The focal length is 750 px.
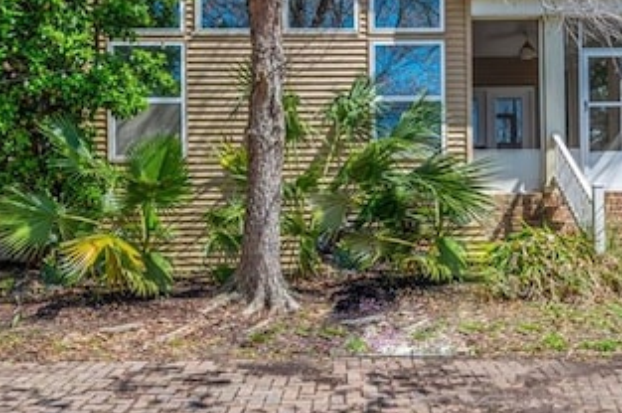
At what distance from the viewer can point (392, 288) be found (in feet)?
29.1

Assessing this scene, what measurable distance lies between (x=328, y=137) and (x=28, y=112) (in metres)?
3.93

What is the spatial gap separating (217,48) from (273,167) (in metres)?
3.72

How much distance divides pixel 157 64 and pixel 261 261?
3114mm

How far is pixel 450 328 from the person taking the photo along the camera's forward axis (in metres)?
7.23

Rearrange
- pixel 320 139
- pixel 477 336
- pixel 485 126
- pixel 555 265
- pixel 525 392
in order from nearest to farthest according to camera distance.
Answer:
pixel 525 392
pixel 477 336
pixel 555 265
pixel 320 139
pixel 485 126

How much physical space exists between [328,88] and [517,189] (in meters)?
3.49

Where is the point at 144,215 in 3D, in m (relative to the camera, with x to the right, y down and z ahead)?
(-1.84, 0.09, 8.49)

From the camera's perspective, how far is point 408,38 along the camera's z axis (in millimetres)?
10965

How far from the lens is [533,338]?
22.4 feet

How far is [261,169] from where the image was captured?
26.1ft

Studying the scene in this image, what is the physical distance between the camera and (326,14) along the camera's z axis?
1101 centimetres

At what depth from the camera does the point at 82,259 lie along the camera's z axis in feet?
26.0

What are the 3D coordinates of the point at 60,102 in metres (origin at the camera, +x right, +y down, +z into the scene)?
(-2.98, -1.25, 9.16)

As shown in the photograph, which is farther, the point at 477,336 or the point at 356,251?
the point at 356,251

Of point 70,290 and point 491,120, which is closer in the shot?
point 70,290

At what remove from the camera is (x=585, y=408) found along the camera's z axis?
494 cm

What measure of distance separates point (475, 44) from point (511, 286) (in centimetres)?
693

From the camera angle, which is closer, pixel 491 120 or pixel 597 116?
pixel 597 116

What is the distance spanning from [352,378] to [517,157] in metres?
7.06

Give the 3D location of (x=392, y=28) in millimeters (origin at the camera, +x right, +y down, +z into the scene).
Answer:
(1213, -2638, 10970)

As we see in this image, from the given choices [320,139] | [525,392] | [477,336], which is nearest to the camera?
[525,392]

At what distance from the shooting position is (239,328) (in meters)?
7.41
